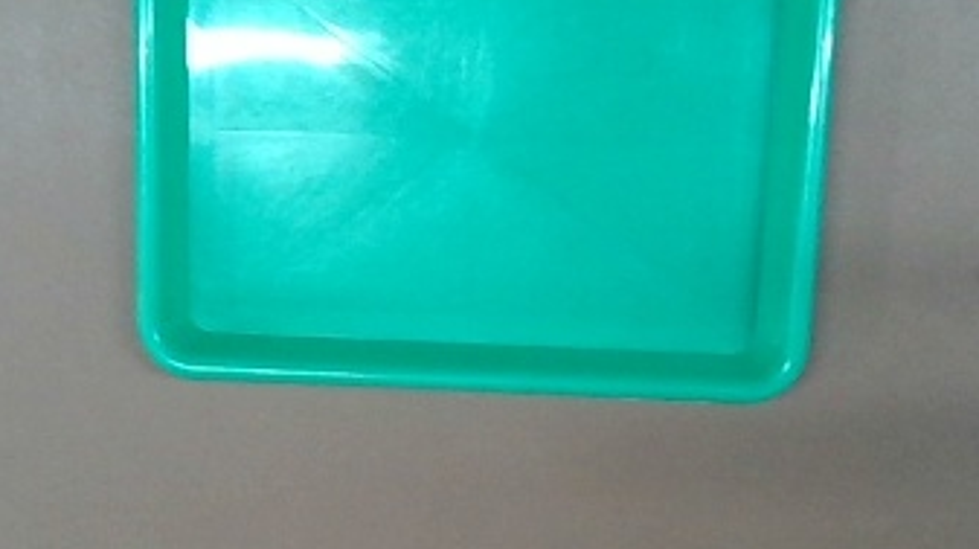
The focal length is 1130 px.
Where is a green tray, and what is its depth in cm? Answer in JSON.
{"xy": [486, 126], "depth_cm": 57.3}
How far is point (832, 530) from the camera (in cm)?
60.1
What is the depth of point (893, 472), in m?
0.595
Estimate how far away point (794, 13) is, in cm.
54.7
